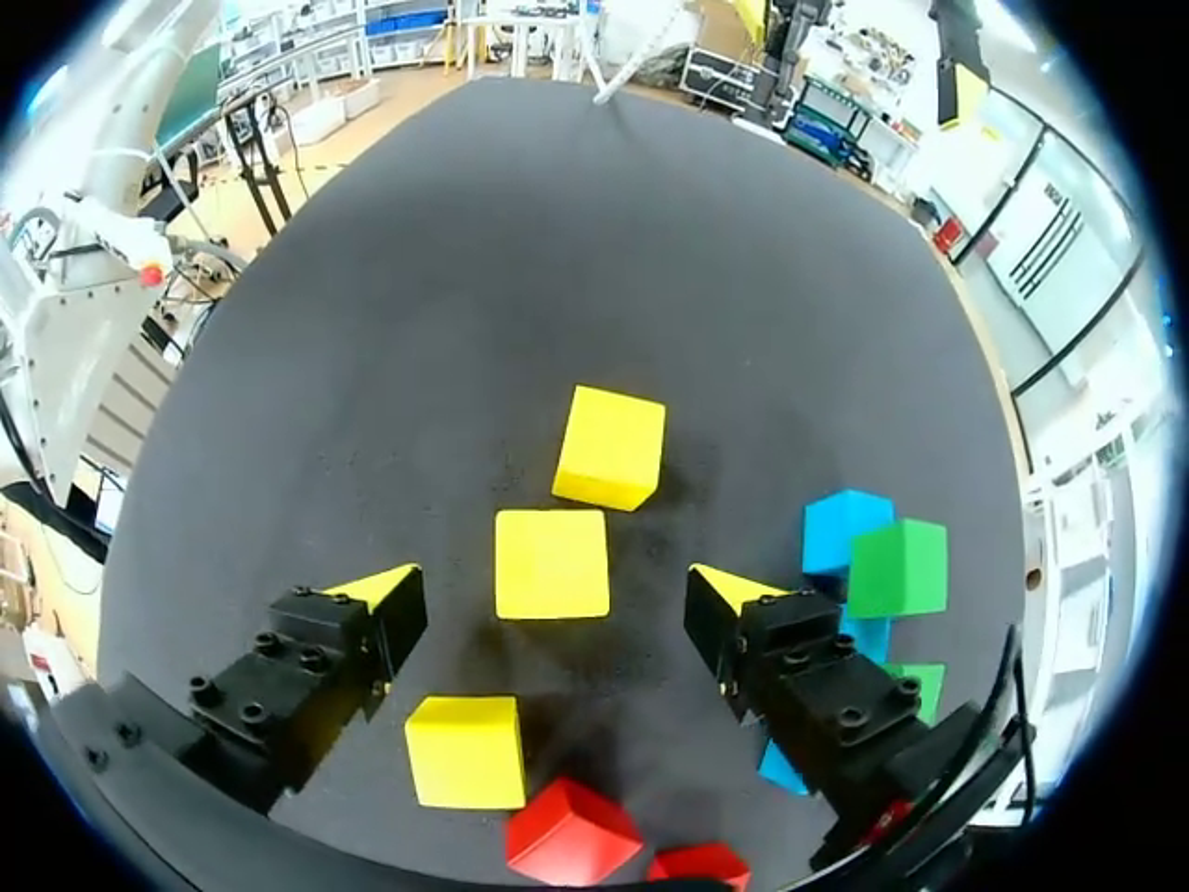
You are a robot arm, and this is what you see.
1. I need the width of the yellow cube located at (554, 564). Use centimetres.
Side to side, the width of the yellow cube located at (554, 564) is about 3.0 centimetres.
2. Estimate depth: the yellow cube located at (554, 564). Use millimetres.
The yellow cube located at (554, 564) has a depth from the camera of 100 millimetres.
